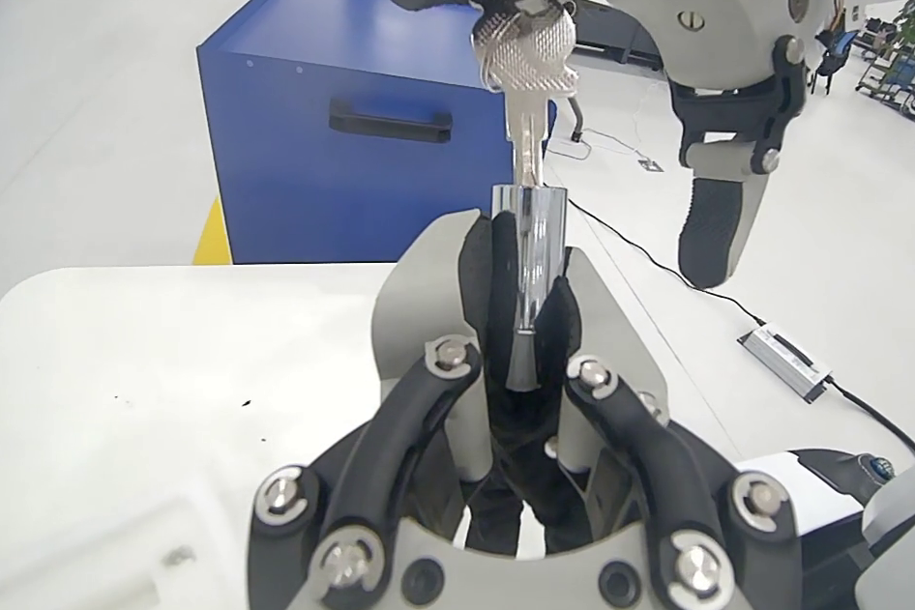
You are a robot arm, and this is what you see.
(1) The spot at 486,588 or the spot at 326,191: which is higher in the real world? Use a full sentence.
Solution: Of the spot at 486,588 and the spot at 326,191, the spot at 486,588 is higher.
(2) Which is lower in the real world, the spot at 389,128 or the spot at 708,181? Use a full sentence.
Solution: The one that's lower is the spot at 389,128.
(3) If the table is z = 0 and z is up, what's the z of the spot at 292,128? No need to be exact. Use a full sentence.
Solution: Measured up from the table, the spot at 292,128 is at 145 millimeters.
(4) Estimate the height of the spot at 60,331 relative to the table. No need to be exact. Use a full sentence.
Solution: The spot at 60,331 is 0 millimeters above the table.
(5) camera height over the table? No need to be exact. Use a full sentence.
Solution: The camera is 386 millimeters above the table.
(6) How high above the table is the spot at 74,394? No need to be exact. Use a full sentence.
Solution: The spot at 74,394 is 0 millimeters above the table.
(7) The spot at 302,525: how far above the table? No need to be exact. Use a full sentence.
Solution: Relative to the table, the height of the spot at 302,525 is 314 millimeters.
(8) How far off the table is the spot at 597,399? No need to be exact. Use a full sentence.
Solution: Measured up from the table, the spot at 597,399 is at 323 millimeters.
